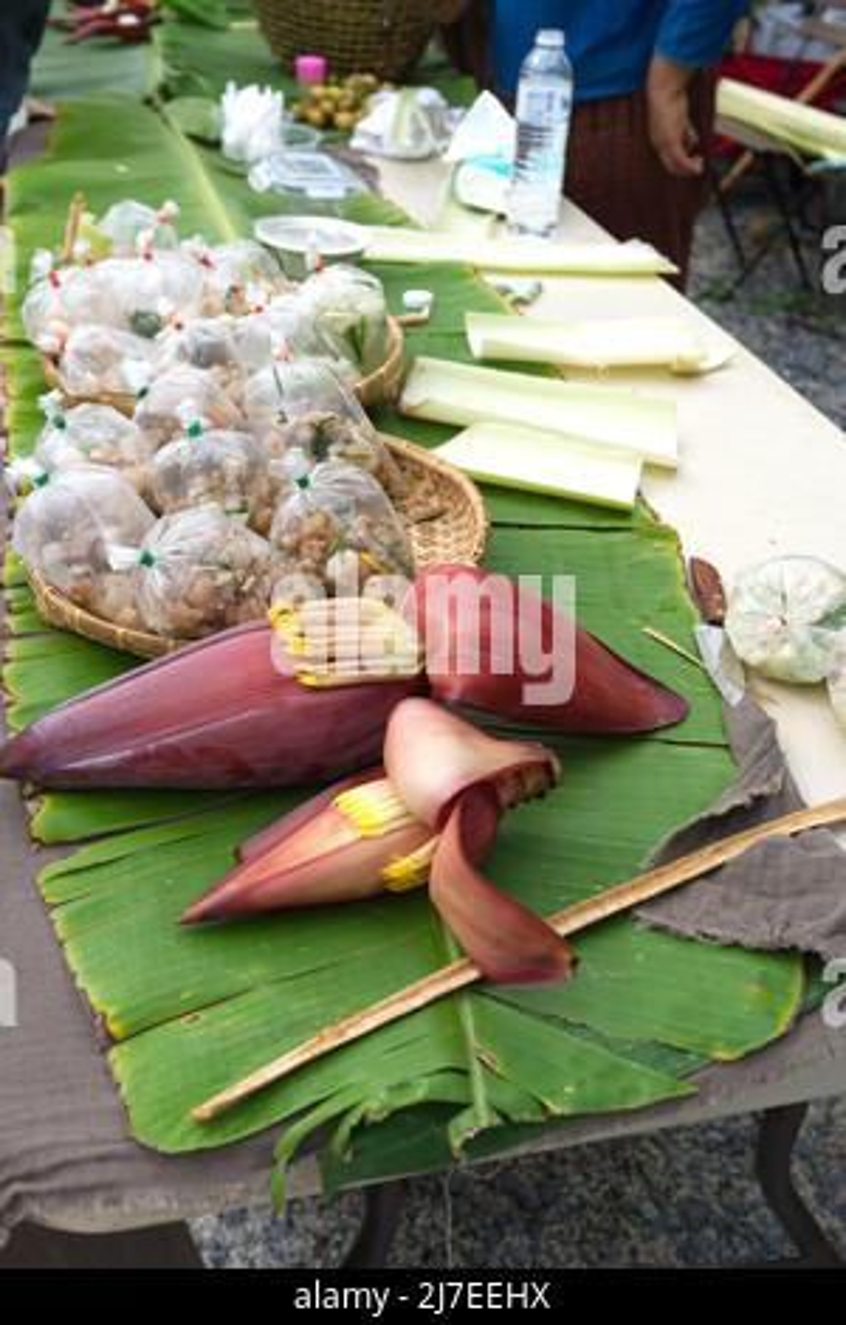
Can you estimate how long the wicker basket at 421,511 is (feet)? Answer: about 1 foot
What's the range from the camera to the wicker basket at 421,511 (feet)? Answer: about 5 feet
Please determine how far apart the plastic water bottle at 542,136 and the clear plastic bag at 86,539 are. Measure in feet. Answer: about 3 feet
